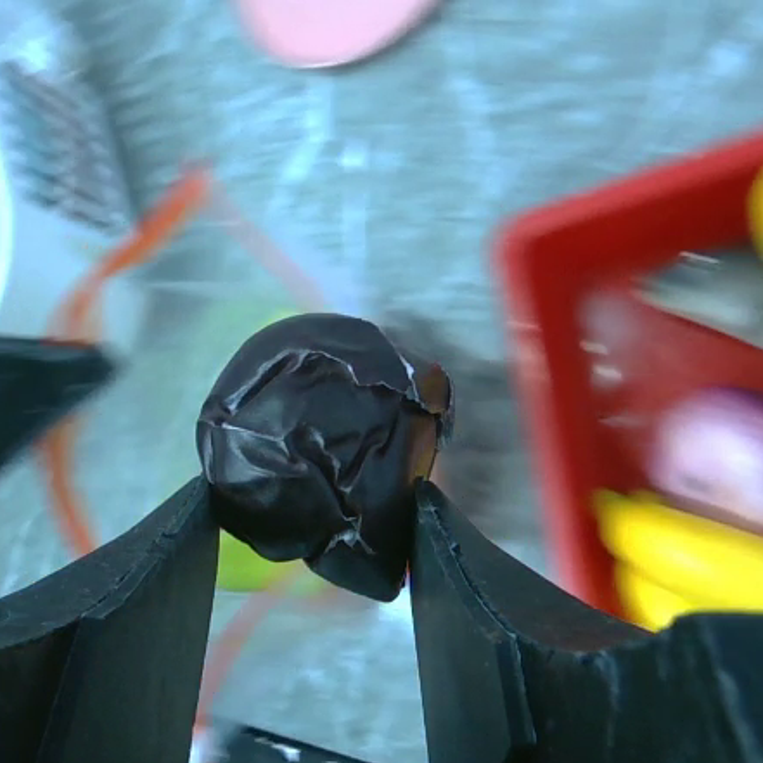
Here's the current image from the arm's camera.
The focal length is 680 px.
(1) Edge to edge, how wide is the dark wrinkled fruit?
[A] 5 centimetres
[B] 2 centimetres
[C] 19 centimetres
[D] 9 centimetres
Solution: A
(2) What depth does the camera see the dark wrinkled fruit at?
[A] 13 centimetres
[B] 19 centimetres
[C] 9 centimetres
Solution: A
